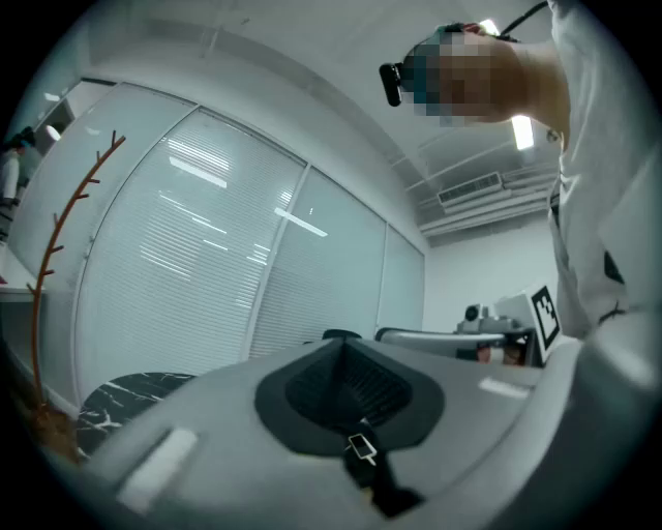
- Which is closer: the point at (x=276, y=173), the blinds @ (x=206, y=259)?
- The blinds @ (x=206, y=259) is closest.
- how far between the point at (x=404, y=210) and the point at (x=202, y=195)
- Just about 217.2 cm.
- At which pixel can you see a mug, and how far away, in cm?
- I can't see the mug here.
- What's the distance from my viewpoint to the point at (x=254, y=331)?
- 75.8 cm from the camera.
